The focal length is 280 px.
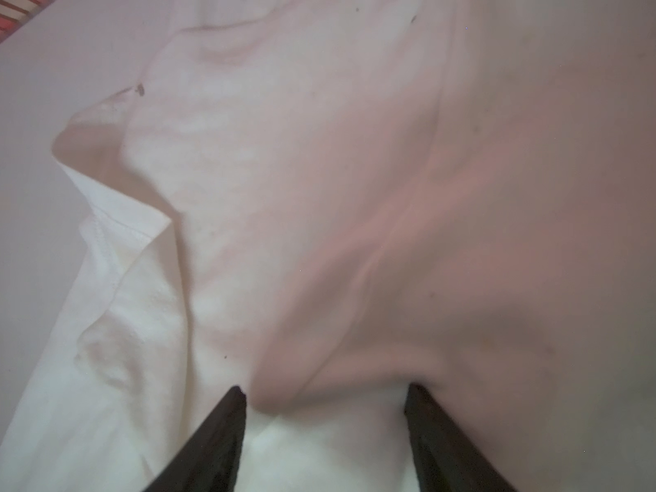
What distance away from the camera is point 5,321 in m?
0.205

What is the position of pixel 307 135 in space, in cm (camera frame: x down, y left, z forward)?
(-4.3, 0.9, 11.6)

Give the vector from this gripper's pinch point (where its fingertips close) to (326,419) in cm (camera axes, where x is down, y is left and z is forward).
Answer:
(1.0, -0.3, 0.8)

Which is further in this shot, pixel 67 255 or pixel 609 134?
pixel 67 255

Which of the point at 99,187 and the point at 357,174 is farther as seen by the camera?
the point at 99,187

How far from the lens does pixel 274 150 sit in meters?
0.120

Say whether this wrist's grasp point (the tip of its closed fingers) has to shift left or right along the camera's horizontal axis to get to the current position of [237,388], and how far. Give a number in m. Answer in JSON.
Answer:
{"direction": "left", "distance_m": 0.028}

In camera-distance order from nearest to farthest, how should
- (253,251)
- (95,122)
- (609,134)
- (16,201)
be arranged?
1. (609,134)
2. (253,251)
3. (95,122)
4. (16,201)

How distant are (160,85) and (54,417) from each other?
8.05 inches

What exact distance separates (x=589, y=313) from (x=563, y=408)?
0.028 m

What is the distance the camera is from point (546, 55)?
3.49 inches

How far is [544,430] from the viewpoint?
87mm

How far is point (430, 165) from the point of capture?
3.91 inches

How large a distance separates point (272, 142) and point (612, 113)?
0.115 m

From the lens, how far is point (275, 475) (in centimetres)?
10.8

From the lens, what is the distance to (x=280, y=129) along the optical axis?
0.120 m

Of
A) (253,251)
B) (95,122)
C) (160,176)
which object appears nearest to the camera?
(253,251)

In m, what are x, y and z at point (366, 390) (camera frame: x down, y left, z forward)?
(0.048, -0.014, 0.099)

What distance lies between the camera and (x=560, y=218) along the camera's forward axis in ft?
0.285

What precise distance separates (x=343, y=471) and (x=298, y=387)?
0.103ft

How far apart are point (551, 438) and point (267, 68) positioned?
6.57 inches

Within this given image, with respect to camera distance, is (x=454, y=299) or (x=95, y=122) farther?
(x=95, y=122)

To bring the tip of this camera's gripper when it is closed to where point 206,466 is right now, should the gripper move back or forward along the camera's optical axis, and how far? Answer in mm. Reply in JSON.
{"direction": "back", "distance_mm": 31}

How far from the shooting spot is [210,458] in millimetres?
65

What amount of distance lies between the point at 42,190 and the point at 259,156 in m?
0.188

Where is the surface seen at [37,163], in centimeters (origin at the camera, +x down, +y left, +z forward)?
(-5.7, 21.1, 19.6)

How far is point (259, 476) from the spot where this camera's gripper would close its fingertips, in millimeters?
46
